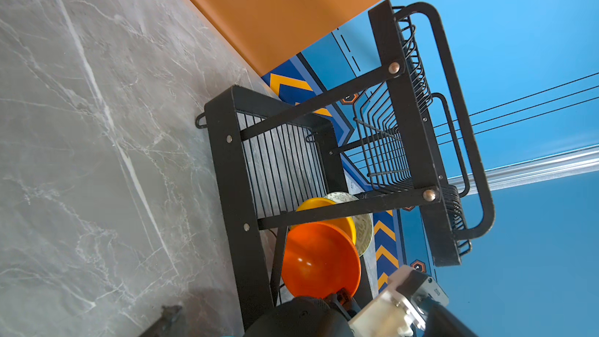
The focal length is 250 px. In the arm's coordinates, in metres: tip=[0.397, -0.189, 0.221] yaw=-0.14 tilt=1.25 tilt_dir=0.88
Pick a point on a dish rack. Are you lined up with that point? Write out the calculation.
Dish rack: at (276, 151)
Spot straight below the gripper: (88, 317)
Offset right in the image ≈ 0.191 m
Offset up in the image ≈ 0.244 m
Image right, in the arm's axes = (cos(yaw), sin(yaw)) = (cos(-0.14), sin(-0.14)) = (0.990, -0.140)
Image up, in the arm's axes = (-sin(yaw), cos(yaw)) = (0.140, 0.990)
Move = offset right × image right + offset up × image up = 0.191 × (0.990, -0.140) + 0.244 × (0.140, 0.990) = (0.223, 0.215) m
Goal = tip + move = (0.397, -0.189) + (0.223, 0.215) = (0.620, 0.026) m
Length of the move = √(0.223² + 0.215²) = 0.310 m
Lined up (within 0.02 m)? 0.310 ≥ 0.02, so no
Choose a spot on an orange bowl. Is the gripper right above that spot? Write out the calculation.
Orange bowl: at (320, 262)
Spot straight below the gripper: (88, 317)
Offset right in the image ≈ 0.212 m
Offset up in the image ≈ 0.060 m
Image right, in the arm's axes = (cos(yaw), sin(yaw)) = (cos(-0.14), sin(-0.14)) = (0.990, -0.140)
Image up, in the arm's axes = (-sin(yaw), cos(yaw)) = (0.140, 0.990)
Move = offset right × image right + offset up × image up = 0.212 × (0.990, -0.140) + 0.060 × (0.140, 0.990) = (0.218, 0.030) m
Goal = tip + move = (0.397, -0.189) + (0.218, 0.030) = (0.615, -0.159) m
Length of the move = √(0.218² + 0.030²) = 0.220 m
Lined up (within 0.02 m)? 0.220 ≥ 0.02, so no
